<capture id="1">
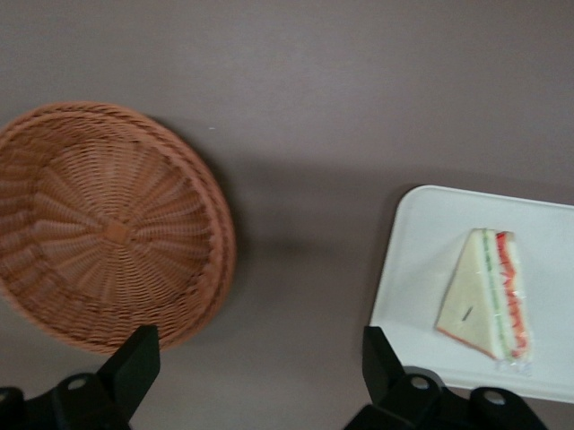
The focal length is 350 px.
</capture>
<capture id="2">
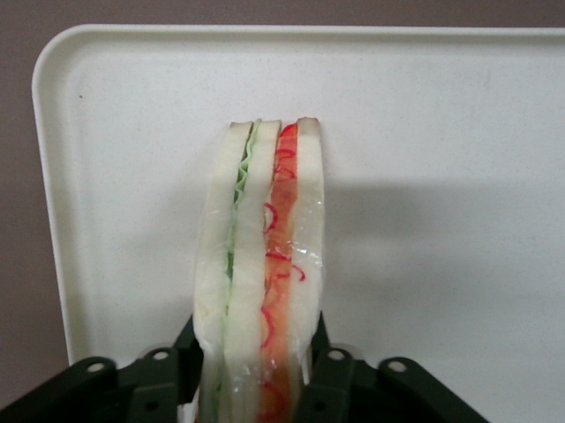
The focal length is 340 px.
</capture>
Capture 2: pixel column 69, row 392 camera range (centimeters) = 9.6
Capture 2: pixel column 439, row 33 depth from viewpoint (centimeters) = 16.6
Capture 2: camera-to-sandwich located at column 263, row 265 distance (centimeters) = 12.7
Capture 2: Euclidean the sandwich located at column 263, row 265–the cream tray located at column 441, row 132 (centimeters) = 12.4
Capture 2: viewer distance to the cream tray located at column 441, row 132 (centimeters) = 18.2
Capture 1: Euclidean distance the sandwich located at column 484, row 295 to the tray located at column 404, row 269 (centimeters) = 9.2
